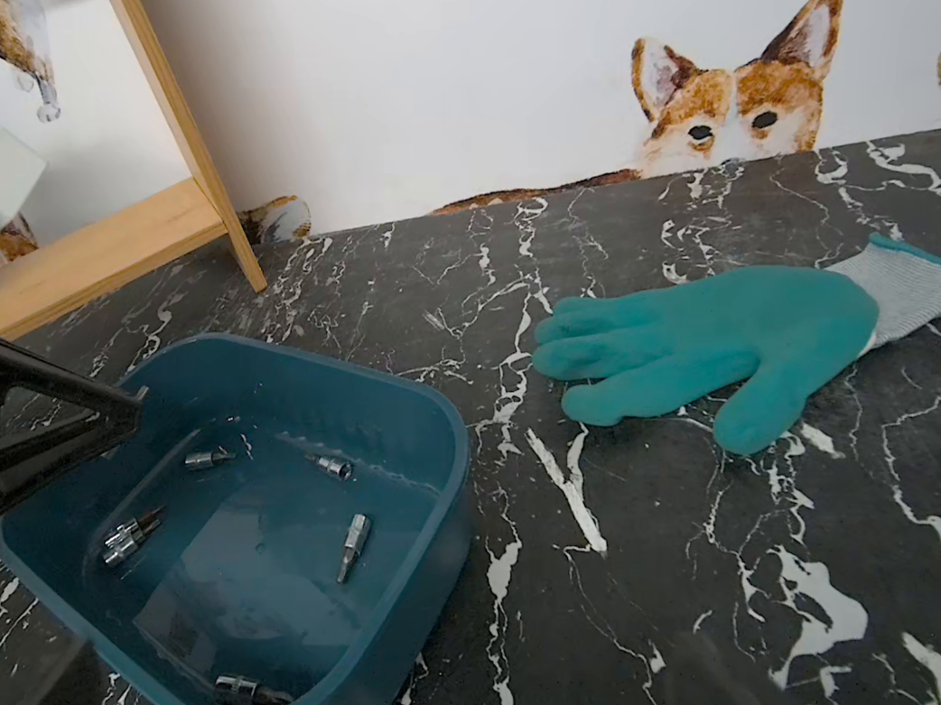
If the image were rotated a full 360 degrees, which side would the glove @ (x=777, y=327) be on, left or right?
Right.
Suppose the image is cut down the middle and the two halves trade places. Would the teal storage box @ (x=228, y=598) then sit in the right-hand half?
Yes.
